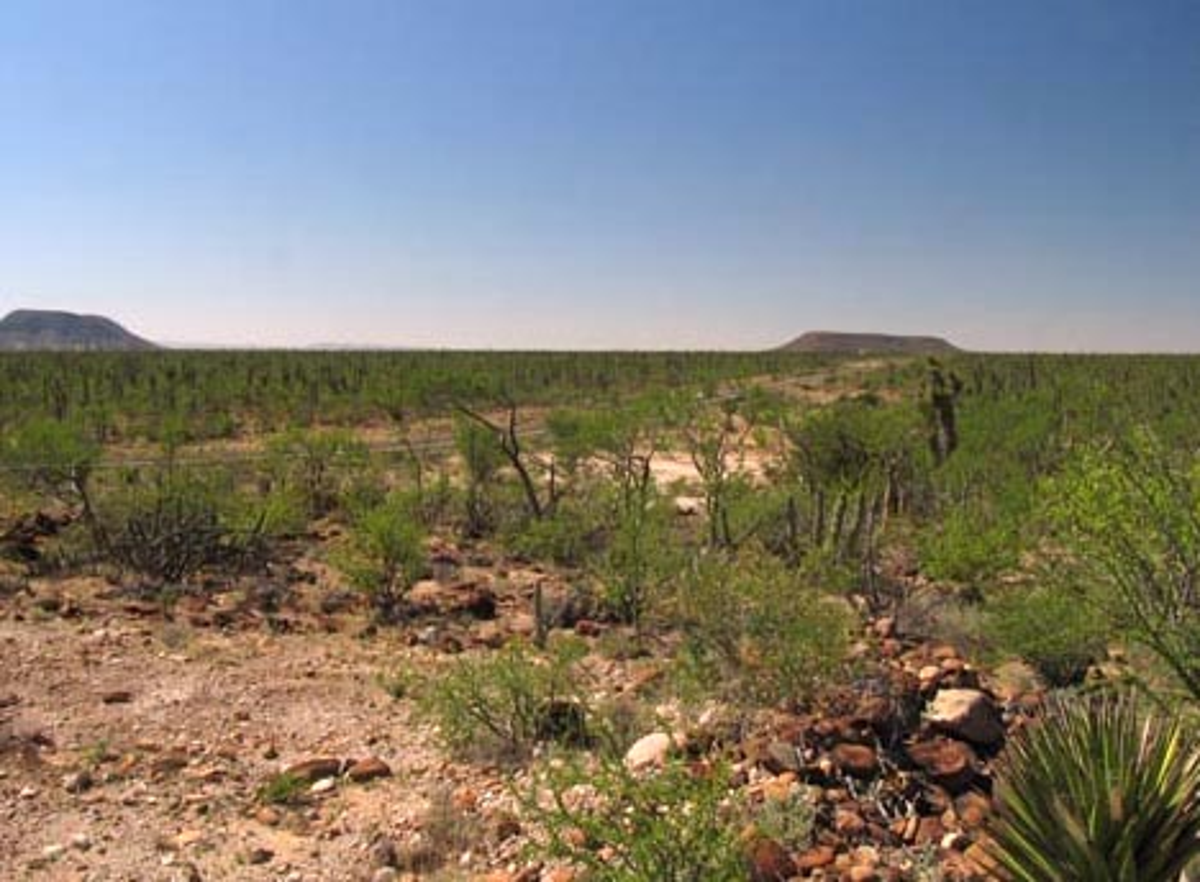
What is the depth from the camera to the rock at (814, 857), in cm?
598.8
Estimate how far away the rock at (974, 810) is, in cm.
664.3
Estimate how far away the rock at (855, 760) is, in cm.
718.4
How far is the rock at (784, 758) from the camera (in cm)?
730.1
